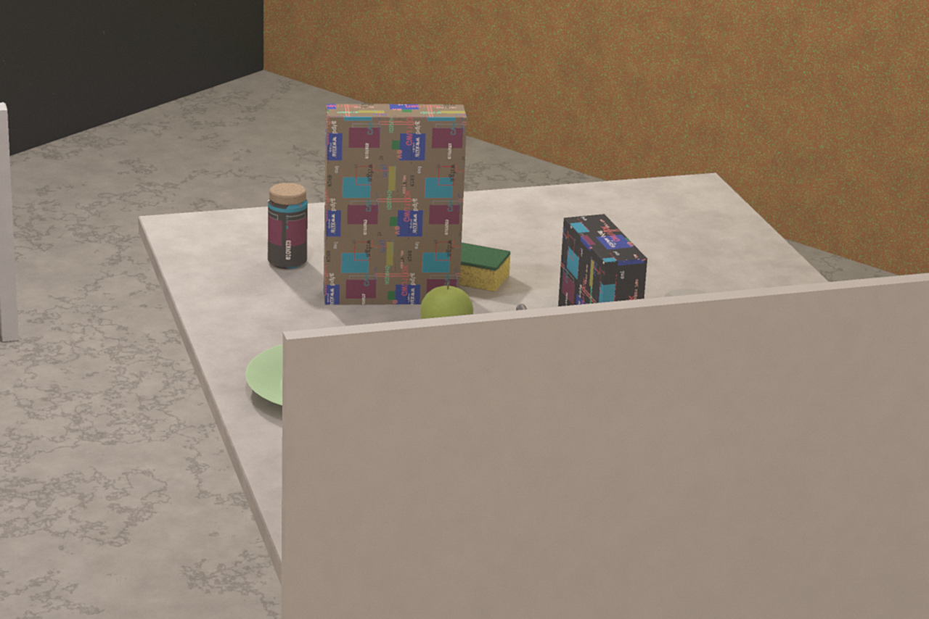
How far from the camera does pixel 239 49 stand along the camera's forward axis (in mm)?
6425

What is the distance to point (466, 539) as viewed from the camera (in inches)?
103.56

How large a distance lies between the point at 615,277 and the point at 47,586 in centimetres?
147.8

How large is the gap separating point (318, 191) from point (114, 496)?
1.601 m

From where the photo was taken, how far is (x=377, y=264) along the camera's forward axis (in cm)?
329.0

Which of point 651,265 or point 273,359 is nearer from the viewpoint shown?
point 273,359

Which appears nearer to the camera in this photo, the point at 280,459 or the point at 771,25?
the point at 280,459

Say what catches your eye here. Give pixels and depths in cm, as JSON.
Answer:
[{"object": "box", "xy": [393, 201], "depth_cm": 324.9}]

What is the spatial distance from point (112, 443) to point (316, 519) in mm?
1981

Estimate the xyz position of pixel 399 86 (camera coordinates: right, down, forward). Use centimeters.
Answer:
(-18.1, -62.2, 621.2)

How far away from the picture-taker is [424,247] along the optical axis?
3.285 metres

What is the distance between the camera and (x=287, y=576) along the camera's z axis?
8.468 ft

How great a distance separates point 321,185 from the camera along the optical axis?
5747 mm

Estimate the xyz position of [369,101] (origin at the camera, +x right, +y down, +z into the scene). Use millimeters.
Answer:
(-270, -588, 6305)

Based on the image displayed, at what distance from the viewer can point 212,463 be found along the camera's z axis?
173.66 inches

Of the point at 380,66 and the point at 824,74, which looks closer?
the point at 824,74

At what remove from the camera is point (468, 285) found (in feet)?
11.107

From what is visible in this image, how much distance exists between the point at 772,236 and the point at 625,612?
1.042 metres
